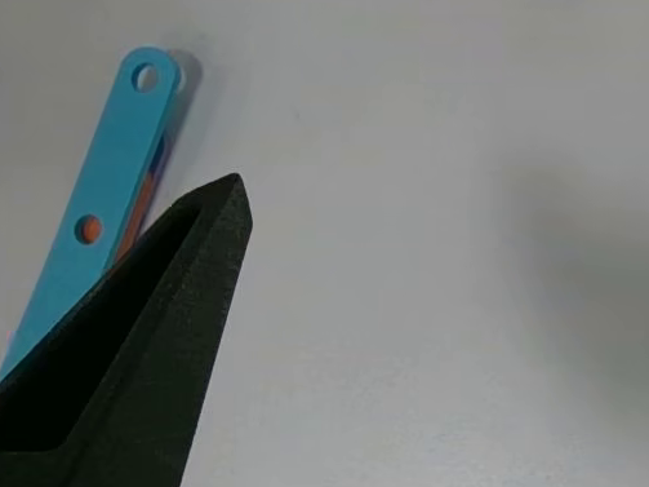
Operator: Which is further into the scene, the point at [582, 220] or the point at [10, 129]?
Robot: The point at [10, 129].
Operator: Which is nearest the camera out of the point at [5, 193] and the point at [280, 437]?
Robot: The point at [280, 437].
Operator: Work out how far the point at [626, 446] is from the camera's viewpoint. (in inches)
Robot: 8.7 inches.
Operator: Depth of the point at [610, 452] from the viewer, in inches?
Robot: 8.8 inches.
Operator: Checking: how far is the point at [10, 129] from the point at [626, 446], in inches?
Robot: 8.8 inches.
